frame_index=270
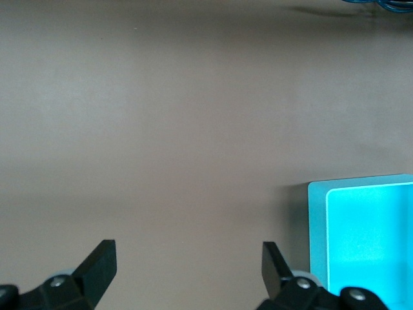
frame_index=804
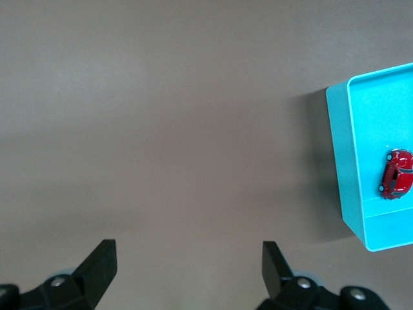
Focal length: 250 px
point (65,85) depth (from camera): 498 millimeters
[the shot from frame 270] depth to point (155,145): 516 millimeters
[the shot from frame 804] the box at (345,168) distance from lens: 483 millimeters
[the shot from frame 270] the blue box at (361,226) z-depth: 549 millimeters
